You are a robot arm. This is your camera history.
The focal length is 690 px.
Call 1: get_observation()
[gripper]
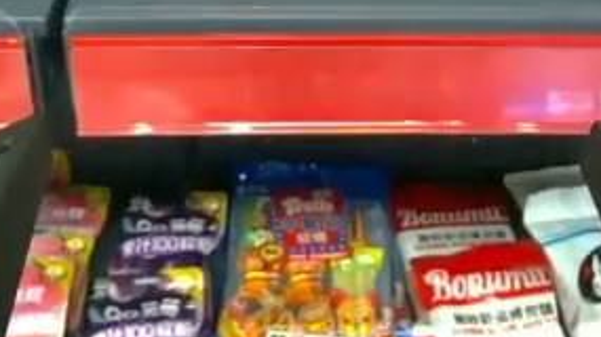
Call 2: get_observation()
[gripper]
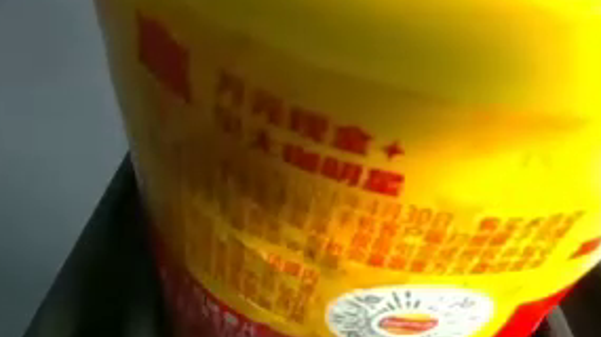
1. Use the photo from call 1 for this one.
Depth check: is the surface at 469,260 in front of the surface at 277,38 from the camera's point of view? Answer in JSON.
{"result": false}
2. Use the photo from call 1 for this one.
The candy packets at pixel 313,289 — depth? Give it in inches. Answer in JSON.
{"result_in": 24.5}
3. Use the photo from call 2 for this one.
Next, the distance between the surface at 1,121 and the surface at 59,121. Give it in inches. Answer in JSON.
{"result_in": 0.9}
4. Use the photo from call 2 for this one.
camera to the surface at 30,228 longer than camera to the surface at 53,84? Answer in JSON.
{"result": false}
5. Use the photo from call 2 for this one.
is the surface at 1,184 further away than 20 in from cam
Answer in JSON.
{"result": false}
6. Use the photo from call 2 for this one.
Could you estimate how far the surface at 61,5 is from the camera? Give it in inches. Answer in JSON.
{"result_in": 12.4}
